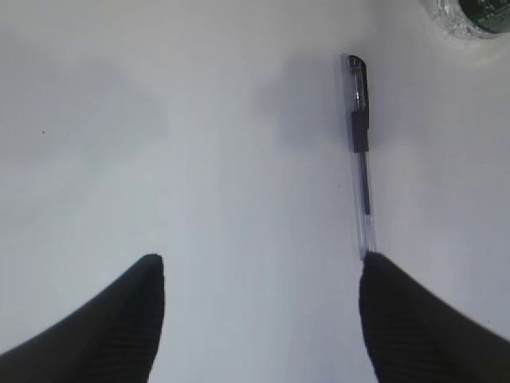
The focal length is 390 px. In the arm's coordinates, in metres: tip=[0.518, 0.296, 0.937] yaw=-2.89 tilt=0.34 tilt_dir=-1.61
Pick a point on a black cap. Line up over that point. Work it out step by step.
Black cap: at (361, 148)
Going straight down, the gripper lands at: (237, 212)
Gap right in the image ≈ 0.088 m
Gap up in the image ≈ 0.046 m
Image right, in the arm's axes = (cos(yaw), sin(yaw)) = (cos(-2.89), sin(-2.89)) = (-0.969, -0.249)
Image up, in the arm's axes = (-sin(yaw), cos(yaw)) = (0.249, -0.969)
Move = gap right × image right + gap up × image up = 0.088 × (-0.969, -0.249) + 0.046 × (0.249, -0.969) = (-0.074, -0.066) m
Target = tip + move = (0.518, 0.296) + (-0.074, -0.066) = (0.444, 0.230) m
Length of the move = √((-0.074)² + (-0.066)²) = 0.099 m
Already lined up (within 0.02 m)? 0.099 ≥ 0.02, so no
